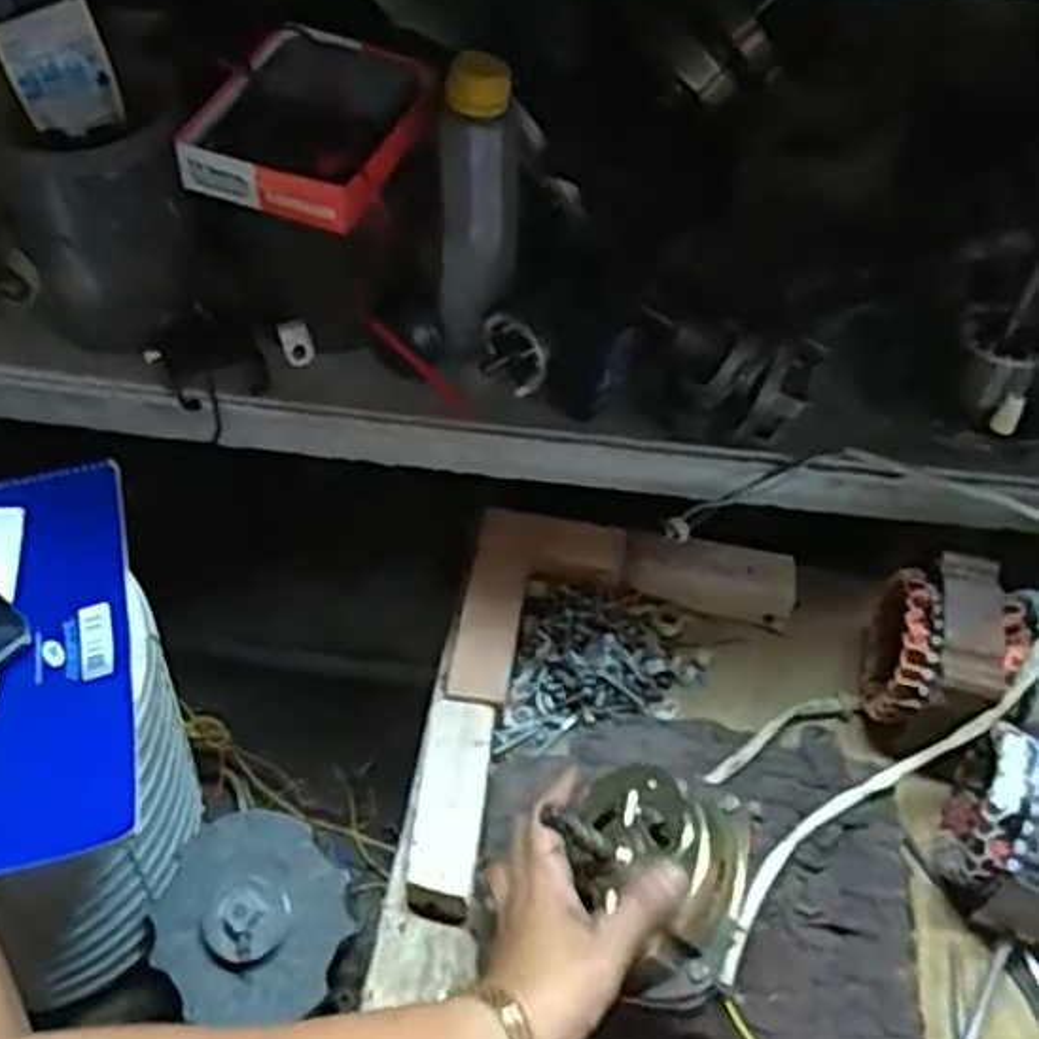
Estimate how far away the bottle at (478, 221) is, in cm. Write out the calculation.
Opposite edges: (469, 49), (469, 354)
Real span: about 21.7 cm
Span in the image = 354 - 49 = 305 px
Focal length: about 1070 px
Distance from the camera = focal length * real span / span in the image = 1070 * 21.7 / 305 = 76.1 cm
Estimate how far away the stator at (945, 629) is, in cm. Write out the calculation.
Opposite edges: (866, 639), (1030, 639)
Real span: about 10.7 cm
Span in the image = 1030 - 866 = 164 px
Distance from the camera = focal length * real span / span in the image = 1070 * 10.7 / 164 = 69.8 cm
